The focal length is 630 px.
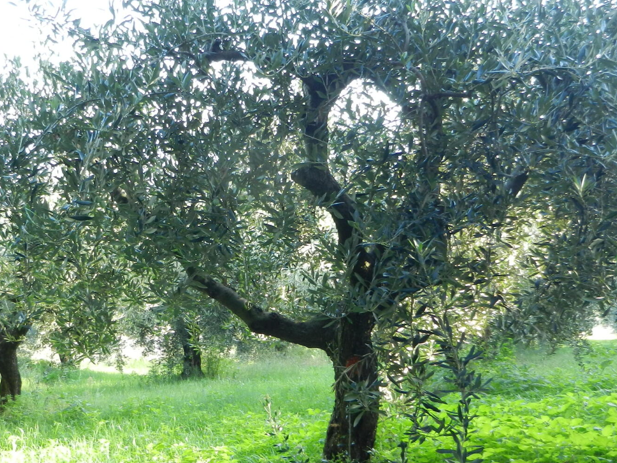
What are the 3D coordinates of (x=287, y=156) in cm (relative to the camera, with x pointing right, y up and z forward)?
(-20, 69, 594)

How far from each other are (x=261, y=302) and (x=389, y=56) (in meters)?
2.73

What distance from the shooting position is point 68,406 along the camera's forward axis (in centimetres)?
1582

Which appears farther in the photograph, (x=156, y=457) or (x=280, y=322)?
(x=156, y=457)

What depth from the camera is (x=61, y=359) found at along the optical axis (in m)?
6.45

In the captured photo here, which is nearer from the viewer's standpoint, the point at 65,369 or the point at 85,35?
the point at 85,35

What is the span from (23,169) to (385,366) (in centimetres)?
339

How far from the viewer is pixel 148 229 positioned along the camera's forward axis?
5255mm

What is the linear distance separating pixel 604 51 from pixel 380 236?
2.27 meters

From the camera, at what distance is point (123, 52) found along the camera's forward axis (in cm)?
613

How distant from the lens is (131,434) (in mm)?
12454

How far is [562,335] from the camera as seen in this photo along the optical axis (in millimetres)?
6465

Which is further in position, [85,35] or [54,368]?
[54,368]

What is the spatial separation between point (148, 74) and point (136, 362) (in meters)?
28.4

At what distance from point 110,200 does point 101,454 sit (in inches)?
272

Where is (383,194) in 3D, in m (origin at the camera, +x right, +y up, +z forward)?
(0.65, 0.32, 5.66)

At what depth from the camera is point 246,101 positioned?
5.75m

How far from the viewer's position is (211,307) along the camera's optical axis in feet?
24.2

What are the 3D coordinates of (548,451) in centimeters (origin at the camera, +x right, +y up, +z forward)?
(292, -269, 786)

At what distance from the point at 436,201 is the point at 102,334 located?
3.29 meters

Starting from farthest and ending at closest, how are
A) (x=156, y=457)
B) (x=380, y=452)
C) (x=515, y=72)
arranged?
(x=156, y=457)
(x=380, y=452)
(x=515, y=72)

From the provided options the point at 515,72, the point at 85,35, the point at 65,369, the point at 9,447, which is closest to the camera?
the point at 515,72

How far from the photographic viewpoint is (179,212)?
18.1 ft
